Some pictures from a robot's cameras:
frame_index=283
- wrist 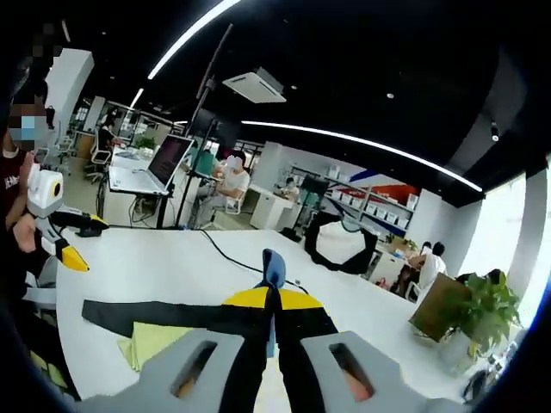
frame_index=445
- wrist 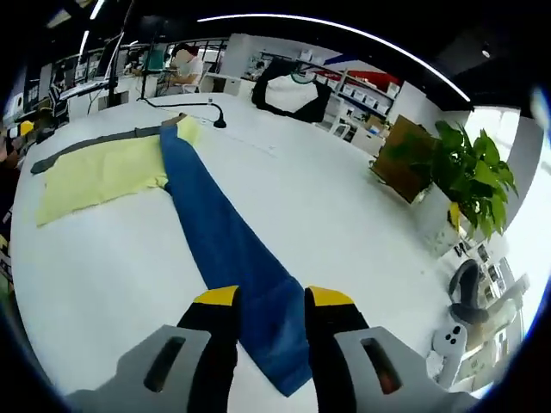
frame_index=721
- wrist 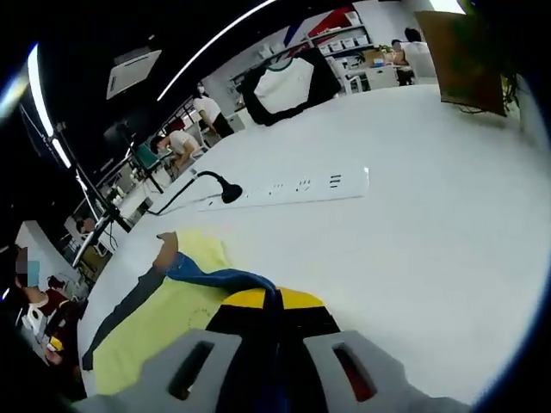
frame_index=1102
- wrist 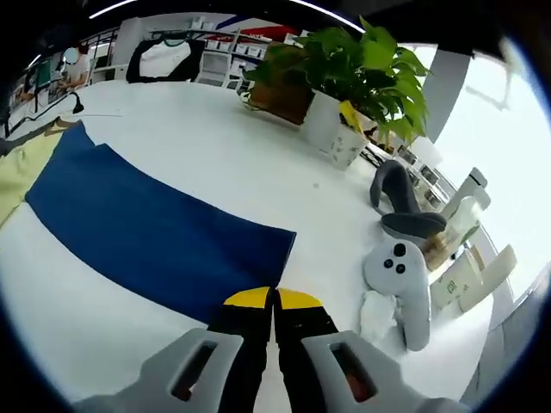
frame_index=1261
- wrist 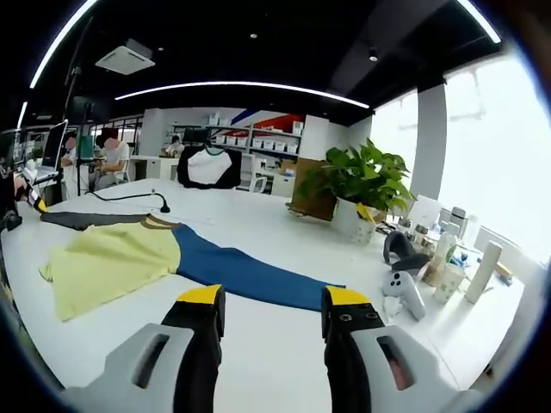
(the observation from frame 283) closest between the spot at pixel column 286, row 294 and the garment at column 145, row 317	spot at pixel column 286, row 294
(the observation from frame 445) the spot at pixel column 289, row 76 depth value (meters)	0.9
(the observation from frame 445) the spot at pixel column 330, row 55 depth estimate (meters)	3.6
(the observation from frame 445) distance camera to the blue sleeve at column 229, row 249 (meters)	0.2
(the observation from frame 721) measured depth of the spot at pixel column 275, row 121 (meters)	0.6
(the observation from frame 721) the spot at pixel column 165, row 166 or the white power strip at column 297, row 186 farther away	spot at pixel column 165, row 166
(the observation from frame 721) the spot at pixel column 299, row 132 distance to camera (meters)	0.4
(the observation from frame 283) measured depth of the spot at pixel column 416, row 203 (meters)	3.7
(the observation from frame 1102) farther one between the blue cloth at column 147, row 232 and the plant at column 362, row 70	plant
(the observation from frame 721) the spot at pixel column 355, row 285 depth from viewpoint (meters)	0.1
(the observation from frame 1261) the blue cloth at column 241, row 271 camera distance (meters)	0.3
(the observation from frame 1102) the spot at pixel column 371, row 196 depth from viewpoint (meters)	0.3
